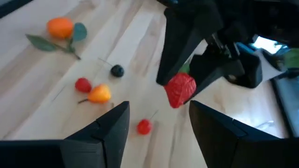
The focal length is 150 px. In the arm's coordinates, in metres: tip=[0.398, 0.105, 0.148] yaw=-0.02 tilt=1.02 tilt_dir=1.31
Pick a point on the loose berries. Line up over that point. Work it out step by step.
Loose berries: pixel (83, 85)
Going straight down, the gripper lands at: (118, 151)
Gap right in the image ≈ -0.073 m
Gap up in the image ≈ 0.089 m
Image right, in the arm's axes = (cos(yaw), sin(yaw)) = (cos(-0.02), sin(-0.02)) = (1.000, -0.020)
Image up, in the arm's axes = (-sin(yaw), cos(yaw)) = (0.020, 1.000)
Move = gap right * image right + gap up * image up = -0.073 * (1.000, -0.020) + 0.089 * (0.020, 1.000) = (-0.071, 0.090) m
Goal = tip + move = (0.398, 0.105) + (-0.071, 0.090) = (0.327, 0.195) m
Length of the move = sqrt((-0.071)^2 + 0.090^2) = 0.115 m
Lined up to begin with (within 0.02 m)? 0.115 >= 0.02, so no
